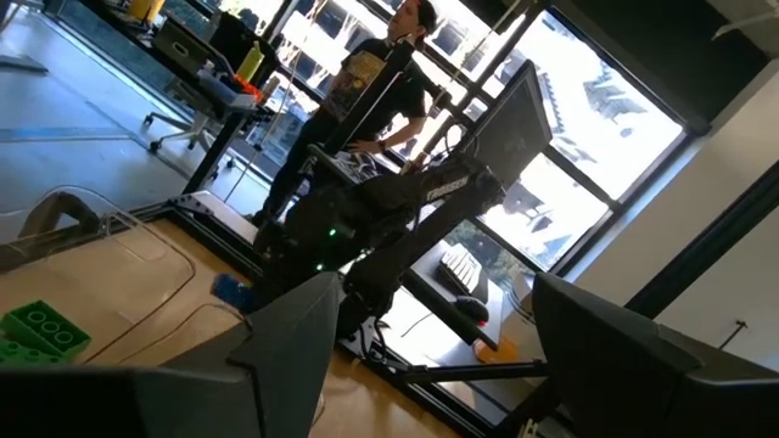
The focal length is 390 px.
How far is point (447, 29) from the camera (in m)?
3.25
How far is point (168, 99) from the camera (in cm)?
337.6
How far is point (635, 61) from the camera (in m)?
3.02
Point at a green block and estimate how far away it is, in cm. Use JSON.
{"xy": [33, 324], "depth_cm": 36.9}
